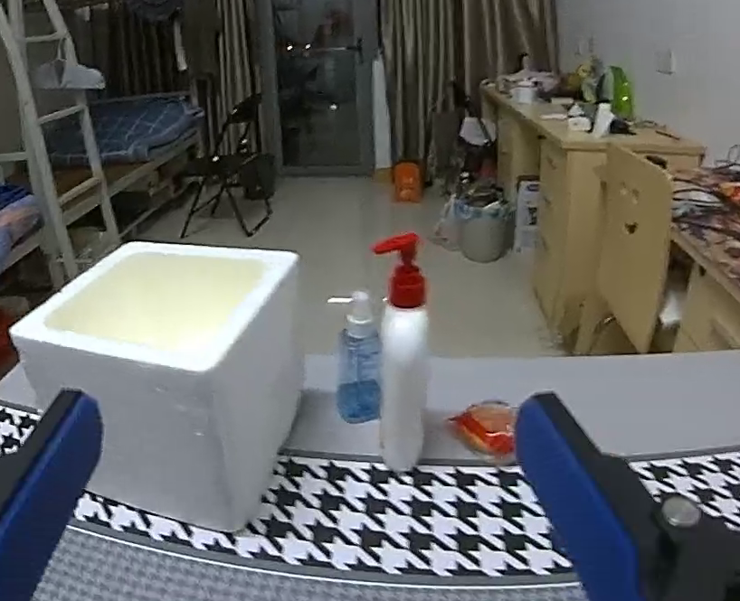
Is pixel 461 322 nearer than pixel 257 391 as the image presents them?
No

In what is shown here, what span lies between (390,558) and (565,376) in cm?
29.0

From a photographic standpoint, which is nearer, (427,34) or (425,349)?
(425,349)

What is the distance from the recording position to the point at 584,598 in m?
0.328

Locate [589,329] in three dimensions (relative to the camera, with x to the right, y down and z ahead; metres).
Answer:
(0.654, 0.096, 1.562)

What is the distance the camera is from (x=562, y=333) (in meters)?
1.992

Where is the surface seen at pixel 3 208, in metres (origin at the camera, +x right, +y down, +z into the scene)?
(-1.282, -0.301, 1.621)

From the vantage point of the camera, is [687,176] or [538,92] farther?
[538,92]

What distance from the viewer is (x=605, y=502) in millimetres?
82

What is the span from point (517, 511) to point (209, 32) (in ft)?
12.004

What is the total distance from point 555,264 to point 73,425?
205.1 centimetres

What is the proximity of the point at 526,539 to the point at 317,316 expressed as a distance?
185.0cm

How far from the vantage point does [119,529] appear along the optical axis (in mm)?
382

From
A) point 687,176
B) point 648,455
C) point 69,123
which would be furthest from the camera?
point 69,123

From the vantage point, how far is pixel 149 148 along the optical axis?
293.4 cm

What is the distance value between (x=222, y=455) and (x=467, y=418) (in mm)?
230

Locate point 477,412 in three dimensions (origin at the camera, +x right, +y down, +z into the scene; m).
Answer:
(0.098, 0.102, 0.492)

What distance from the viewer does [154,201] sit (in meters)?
3.127

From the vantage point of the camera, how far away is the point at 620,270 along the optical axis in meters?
1.249

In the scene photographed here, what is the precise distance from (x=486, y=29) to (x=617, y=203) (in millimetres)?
2686

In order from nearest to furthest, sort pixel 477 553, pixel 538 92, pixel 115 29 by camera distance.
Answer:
1. pixel 477 553
2. pixel 538 92
3. pixel 115 29

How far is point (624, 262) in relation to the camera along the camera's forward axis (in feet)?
3.978

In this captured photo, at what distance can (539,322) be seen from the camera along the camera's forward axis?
7.041 feet
